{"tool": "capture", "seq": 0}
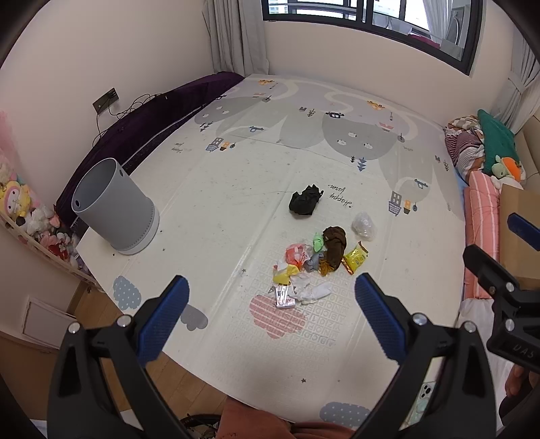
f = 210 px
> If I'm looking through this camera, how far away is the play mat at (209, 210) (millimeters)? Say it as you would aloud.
seven hundred eleven millimetres
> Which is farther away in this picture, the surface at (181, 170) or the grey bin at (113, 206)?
the surface at (181, 170)
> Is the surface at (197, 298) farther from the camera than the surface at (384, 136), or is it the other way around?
the surface at (384, 136)
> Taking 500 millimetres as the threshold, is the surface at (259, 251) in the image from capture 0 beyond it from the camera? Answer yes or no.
yes
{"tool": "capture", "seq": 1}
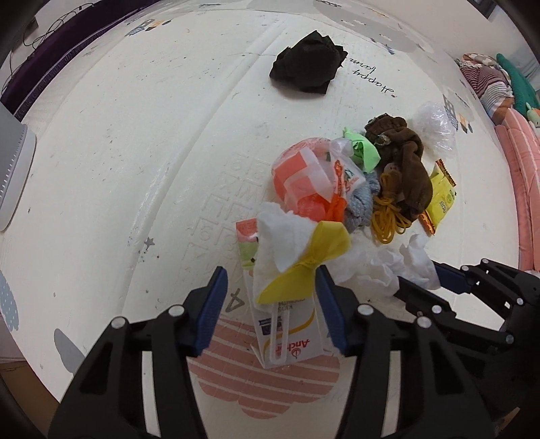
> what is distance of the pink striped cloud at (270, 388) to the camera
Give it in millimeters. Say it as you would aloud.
one hundred fifty millimetres
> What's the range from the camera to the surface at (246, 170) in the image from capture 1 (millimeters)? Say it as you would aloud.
two hundred one millimetres
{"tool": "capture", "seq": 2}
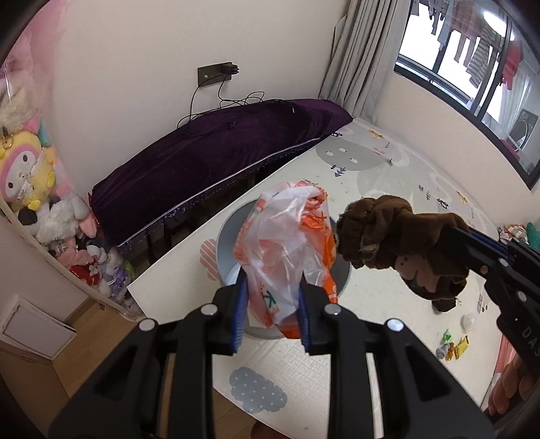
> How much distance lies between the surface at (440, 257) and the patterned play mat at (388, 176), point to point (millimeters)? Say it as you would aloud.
one thousand twelve millimetres
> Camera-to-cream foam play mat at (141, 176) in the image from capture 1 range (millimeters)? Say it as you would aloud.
one hundred eighty-nine millimetres
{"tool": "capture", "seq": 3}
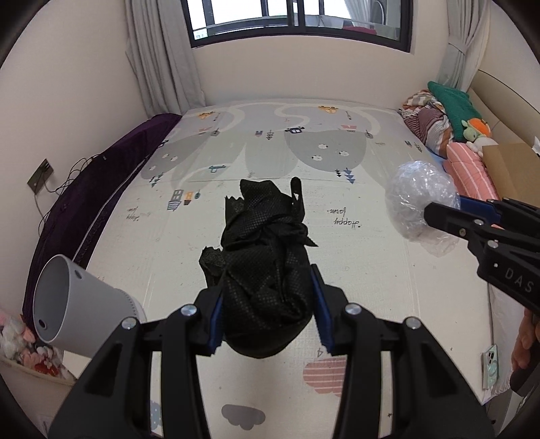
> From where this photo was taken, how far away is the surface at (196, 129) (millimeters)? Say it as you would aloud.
one thousand seventy-seven millimetres
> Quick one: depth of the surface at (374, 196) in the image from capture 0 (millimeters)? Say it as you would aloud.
six hundred eighty-nine millimetres
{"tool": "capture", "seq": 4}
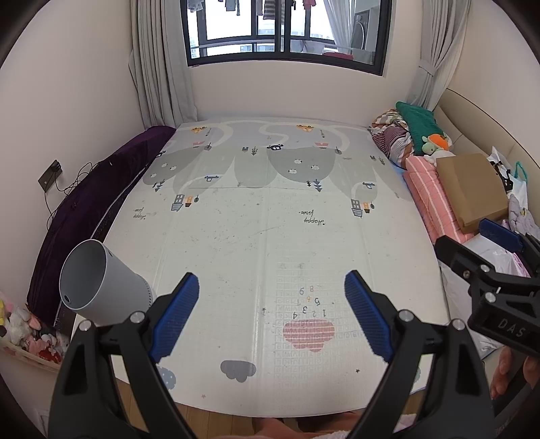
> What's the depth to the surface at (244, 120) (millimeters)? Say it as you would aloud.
one thousand four hundred forty-eight millimetres
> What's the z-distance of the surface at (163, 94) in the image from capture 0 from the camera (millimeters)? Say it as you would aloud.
nine hundred seventy-eight millimetres
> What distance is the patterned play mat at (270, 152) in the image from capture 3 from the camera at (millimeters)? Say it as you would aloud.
eight hundred forty-seven millimetres
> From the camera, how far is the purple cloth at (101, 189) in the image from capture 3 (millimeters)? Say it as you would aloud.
seven hundred eighteen millimetres
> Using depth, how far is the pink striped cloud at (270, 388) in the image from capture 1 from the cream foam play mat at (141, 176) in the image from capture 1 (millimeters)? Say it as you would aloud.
two hundred fifty-four millimetres
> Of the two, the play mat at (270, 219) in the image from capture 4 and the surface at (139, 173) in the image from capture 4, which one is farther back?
the surface at (139, 173) in the image from capture 4
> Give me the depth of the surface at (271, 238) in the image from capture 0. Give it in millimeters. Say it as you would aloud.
six hundred forty-one millimetres
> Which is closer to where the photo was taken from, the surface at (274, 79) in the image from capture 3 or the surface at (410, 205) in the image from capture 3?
the surface at (410, 205) in the image from capture 3
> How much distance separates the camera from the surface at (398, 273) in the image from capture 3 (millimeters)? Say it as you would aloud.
four hundred ninety-five millimetres
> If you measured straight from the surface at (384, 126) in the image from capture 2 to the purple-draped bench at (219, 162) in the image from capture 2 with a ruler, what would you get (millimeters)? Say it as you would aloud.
one thousand three hundred thirty-seven millimetres
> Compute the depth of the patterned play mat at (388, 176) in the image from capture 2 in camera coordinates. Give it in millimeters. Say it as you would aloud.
nine hundred thirty-four millimetres
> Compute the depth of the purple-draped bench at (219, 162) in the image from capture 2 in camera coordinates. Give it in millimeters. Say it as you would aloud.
six hundred seventy-seven millimetres
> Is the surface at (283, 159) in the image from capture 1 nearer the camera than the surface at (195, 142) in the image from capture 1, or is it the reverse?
the surface at (283, 159) in the image from capture 1
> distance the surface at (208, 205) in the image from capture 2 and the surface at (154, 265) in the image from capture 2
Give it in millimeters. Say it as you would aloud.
four hundred eighty-two millimetres
